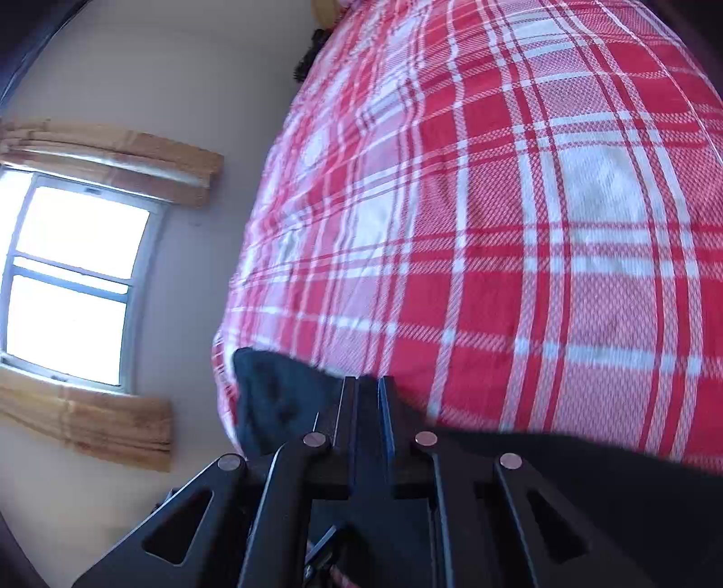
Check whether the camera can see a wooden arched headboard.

no

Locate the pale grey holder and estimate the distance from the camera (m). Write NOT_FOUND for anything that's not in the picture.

NOT_FOUND

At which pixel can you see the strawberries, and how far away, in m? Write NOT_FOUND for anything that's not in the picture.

NOT_FOUND

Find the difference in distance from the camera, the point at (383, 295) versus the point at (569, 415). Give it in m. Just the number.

0.107

